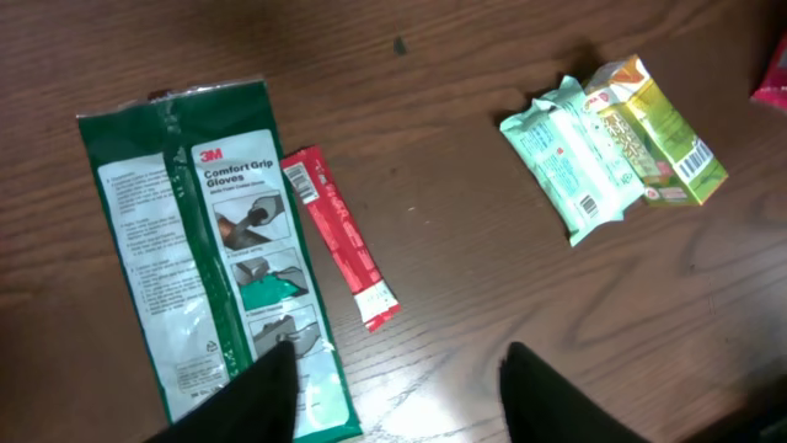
**Question:** From the camera's perspective, if the gripper moves sideways to knock the green packet @ column 185, row 149 aside, is the gripper side farthest from the green packet @ column 185, row 149 its left or right?
**Answer:** Right

**Question:** Taking leftward in the camera view as positive, is the sideways position of the green packet @ column 185, row 149 minus that of the gripper positive or negative?
**Answer:** Positive

